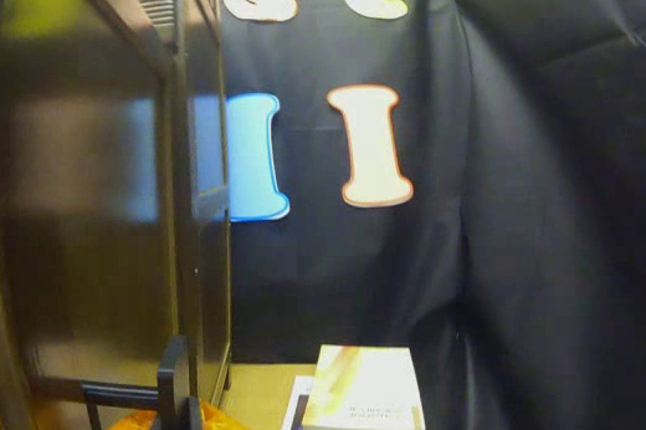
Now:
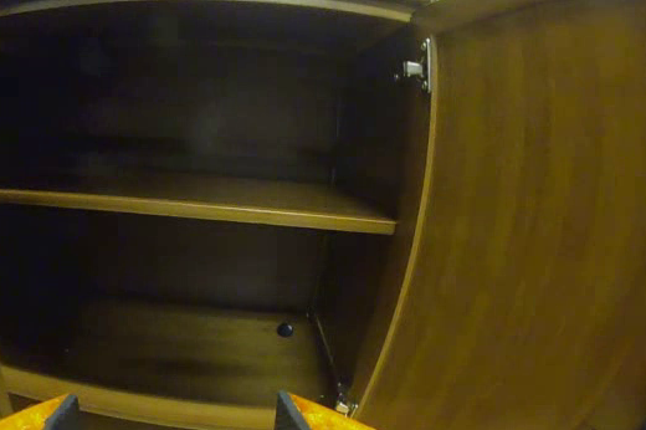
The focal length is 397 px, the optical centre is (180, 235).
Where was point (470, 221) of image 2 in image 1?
[155, 266]
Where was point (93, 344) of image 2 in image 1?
hidden
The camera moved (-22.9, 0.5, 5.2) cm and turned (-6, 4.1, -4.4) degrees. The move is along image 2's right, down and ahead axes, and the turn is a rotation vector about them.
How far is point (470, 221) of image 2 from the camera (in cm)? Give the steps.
Same point in image 1: (155, 266)
Lens distortion: too large to triangulate
Depth by eye ~ 21.3 cm
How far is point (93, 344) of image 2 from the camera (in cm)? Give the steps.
Same point in image 1: hidden, so can't triangulate
Depth by eye ~ 57.9 cm
